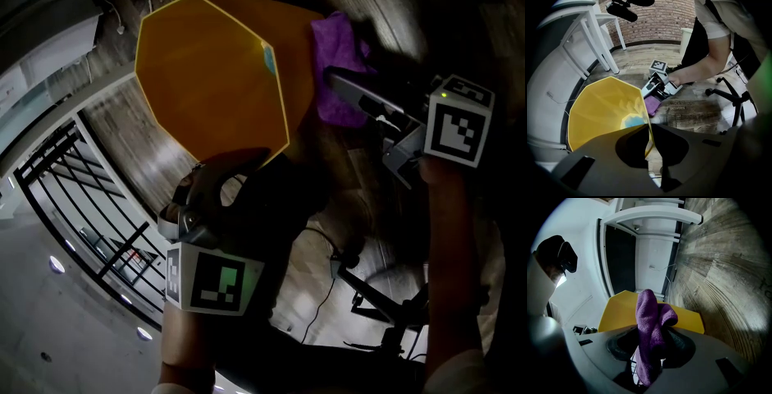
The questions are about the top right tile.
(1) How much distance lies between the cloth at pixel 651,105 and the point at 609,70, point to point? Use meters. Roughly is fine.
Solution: 0.81 meters
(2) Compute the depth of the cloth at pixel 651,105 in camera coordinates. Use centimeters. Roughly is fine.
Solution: 21 centimeters
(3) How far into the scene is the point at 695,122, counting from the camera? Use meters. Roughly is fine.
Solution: 0.31 meters
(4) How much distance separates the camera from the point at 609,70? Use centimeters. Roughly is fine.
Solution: 66 centimeters
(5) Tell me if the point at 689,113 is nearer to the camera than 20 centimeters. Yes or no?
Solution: no
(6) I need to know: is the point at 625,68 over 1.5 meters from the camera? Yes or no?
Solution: no
